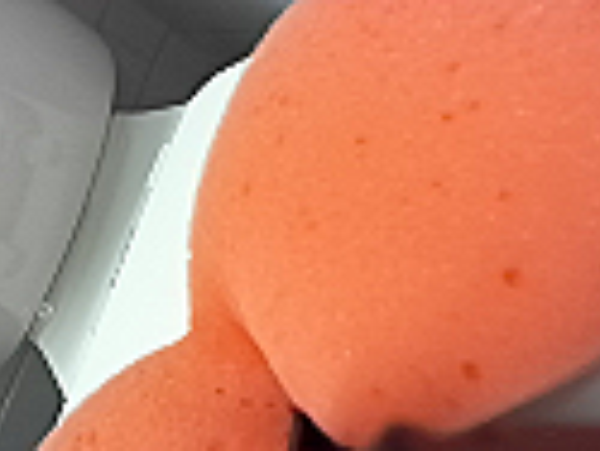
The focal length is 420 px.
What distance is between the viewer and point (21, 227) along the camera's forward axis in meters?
0.30

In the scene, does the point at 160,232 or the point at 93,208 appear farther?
the point at 93,208

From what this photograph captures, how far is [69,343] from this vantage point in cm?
32.1

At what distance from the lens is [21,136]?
29.4 centimetres

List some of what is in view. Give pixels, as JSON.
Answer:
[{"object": "white lid", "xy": [151, 275]}, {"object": "squeezed sponge", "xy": [439, 218]}]

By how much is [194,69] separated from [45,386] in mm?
506

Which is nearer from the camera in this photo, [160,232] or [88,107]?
[160,232]

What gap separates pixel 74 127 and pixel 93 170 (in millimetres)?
37

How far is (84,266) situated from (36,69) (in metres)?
0.15

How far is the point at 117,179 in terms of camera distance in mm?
334

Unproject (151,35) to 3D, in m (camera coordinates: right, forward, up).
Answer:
(-0.199, 0.546, 0.253)

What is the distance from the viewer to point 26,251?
1.023 ft

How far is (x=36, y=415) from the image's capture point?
57.5 cm

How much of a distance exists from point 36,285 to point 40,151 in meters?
0.11

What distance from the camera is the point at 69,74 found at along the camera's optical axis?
12.58 inches

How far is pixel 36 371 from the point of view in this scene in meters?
0.55

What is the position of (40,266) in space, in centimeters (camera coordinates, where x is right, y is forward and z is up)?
(-21.0, 32.3, -3.3)
